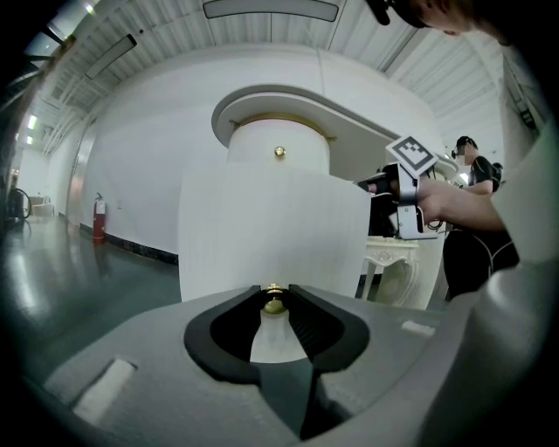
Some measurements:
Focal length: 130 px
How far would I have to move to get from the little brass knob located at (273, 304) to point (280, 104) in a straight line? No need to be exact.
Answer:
around 42 cm
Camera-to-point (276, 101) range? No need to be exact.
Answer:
around 27 cm
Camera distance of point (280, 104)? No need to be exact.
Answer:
around 28 cm
